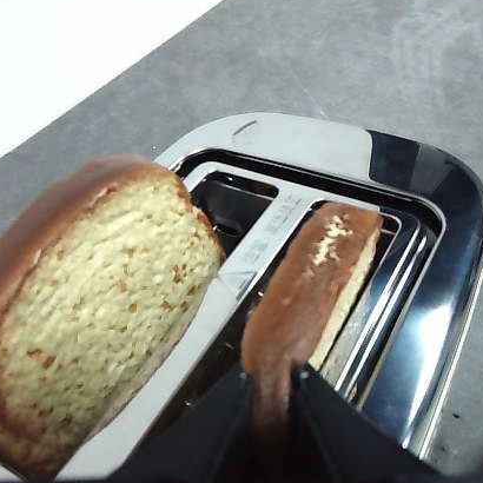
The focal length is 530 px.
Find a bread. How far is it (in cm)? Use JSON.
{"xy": [79, 302], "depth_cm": 17.1}
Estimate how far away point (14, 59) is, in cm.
57.7
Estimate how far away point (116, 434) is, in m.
0.167
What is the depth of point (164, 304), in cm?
20.4
